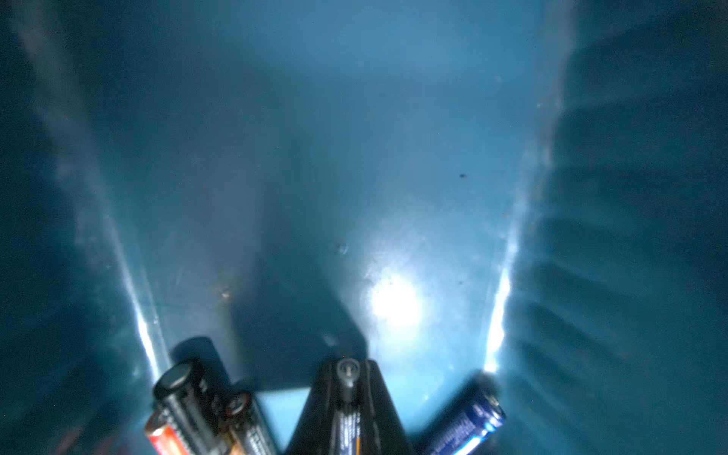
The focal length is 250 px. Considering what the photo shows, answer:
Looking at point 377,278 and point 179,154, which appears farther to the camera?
point 377,278

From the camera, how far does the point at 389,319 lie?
94 millimetres

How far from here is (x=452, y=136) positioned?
78 mm

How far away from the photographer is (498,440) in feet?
0.355

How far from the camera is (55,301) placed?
2.55 inches

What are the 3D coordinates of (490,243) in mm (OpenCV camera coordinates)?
(48, 5, 91)

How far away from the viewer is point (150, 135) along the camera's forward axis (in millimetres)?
66

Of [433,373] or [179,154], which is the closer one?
[179,154]

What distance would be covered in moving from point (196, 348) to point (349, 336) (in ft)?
0.168

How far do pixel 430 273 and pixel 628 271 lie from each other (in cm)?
5.1

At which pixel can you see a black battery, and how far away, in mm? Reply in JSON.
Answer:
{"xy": [349, 427], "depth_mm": 83}

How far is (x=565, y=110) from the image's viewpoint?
75mm

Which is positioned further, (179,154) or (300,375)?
(300,375)

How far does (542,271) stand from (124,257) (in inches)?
5.14

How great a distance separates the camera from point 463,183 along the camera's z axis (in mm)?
84

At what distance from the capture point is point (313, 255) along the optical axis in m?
0.082

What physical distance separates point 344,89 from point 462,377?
4.42 inches

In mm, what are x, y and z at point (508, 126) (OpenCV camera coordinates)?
(48, -30, 80)
